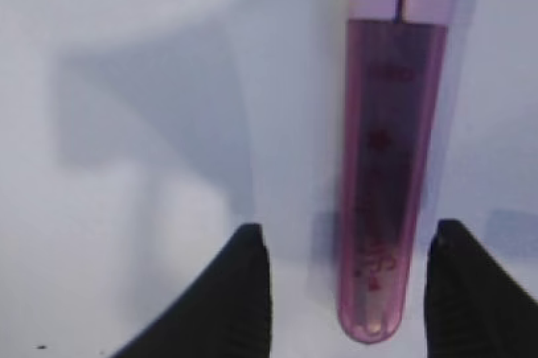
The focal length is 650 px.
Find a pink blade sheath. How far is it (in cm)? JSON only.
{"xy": [394, 57], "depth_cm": 11.8}
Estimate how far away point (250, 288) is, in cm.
9.6
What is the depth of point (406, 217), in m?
0.129
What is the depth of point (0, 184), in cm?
13.7
